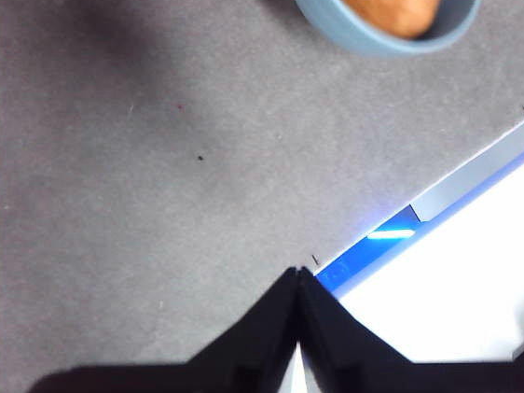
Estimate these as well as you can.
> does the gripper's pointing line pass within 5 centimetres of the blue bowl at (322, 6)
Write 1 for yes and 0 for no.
0
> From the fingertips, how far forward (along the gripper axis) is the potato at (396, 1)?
17.6 centimetres.
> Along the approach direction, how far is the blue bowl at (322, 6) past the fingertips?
15.7 centimetres.
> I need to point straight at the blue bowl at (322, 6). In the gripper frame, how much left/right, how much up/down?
Right 1.3 centimetres / up 8.7 centimetres.
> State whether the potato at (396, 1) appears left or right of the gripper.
Right.
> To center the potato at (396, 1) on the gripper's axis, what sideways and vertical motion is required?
Right 5.9 centimetres / up 9.1 centimetres.
